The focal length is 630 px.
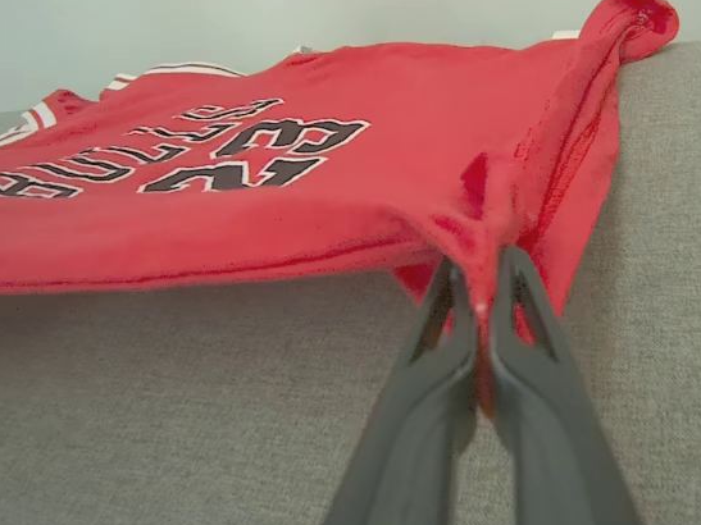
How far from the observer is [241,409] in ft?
0.693

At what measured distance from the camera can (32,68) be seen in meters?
0.757

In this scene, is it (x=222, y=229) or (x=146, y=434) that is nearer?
(x=222, y=229)

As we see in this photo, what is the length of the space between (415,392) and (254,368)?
151 millimetres

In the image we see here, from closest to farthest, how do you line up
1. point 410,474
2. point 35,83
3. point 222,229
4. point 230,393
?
1. point 410,474
2. point 222,229
3. point 230,393
4. point 35,83

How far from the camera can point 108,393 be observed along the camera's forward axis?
0.238 meters

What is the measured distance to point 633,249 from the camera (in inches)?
7.78

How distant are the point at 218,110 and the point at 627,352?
0.952 feet

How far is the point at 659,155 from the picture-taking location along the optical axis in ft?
0.745

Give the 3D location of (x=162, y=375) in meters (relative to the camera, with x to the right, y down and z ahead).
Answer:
(-0.060, 0.037, 0.234)

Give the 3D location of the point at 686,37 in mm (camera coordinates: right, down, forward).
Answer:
(256, -174, 435)

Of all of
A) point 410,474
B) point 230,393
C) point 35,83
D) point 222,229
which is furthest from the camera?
point 35,83

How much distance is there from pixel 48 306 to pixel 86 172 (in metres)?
0.069

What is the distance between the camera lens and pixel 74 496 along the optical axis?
21.4 cm

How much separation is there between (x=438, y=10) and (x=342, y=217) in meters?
0.421

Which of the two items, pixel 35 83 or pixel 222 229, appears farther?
pixel 35 83

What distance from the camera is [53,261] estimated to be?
193 mm

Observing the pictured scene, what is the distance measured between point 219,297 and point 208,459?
6.6 centimetres

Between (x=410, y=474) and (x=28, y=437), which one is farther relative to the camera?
(x=28, y=437)

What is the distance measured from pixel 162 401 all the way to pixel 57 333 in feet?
0.228

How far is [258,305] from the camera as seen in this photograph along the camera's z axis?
0.241 meters

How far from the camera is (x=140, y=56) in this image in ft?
2.231

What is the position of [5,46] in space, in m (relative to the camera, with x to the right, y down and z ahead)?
(-0.360, -0.232, 0.749)
